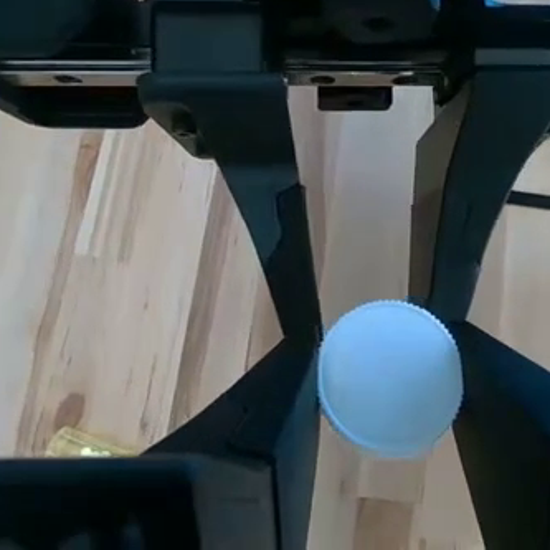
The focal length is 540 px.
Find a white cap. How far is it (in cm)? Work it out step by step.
Location: (388, 360)
Opposite edges: (389, 301), (389, 456)
Span in the image = 456 - 301 = 155 px
True span ≈ 2.6 cm
Depth = focal length * true span / span in the image = 540 * 2.6 / 155 = 9.1 cm
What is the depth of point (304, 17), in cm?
11.7
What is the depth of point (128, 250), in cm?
38.1
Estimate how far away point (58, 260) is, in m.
0.38
